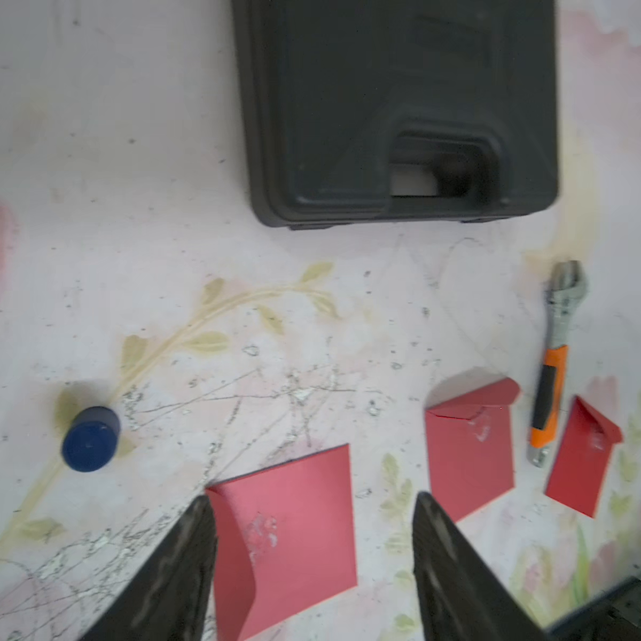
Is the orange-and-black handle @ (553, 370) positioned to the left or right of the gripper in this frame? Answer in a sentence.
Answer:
I'm going with right.
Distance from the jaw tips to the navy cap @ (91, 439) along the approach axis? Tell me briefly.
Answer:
7.2 cm along the approach axis.
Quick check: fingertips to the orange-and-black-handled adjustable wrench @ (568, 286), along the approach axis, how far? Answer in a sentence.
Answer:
I'd say 28.0 cm.
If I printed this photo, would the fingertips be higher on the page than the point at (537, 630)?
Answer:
Yes.
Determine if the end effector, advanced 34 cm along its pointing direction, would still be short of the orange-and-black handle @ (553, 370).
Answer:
No.
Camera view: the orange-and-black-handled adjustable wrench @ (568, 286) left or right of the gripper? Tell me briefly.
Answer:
Looks like right.
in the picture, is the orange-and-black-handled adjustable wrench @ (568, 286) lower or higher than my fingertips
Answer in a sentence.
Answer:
The orange-and-black-handled adjustable wrench @ (568, 286) is higher in the picture.
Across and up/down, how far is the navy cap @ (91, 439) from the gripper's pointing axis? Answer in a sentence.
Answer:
The in-plane displacement from the gripper axis to the navy cap @ (91, 439) amounts to 11.2 cm left and 4.7 cm down.
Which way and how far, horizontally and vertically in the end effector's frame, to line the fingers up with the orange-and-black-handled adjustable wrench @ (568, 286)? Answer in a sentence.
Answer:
The gripper should go 26.3 cm right and 5.7 cm down.
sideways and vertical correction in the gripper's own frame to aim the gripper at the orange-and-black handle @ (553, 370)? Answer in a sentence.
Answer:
The in-plane displacement from the gripper axis to the orange-and-black handle @ (553, 370) amounts to 24.4 cm right and 12.7 cm down.
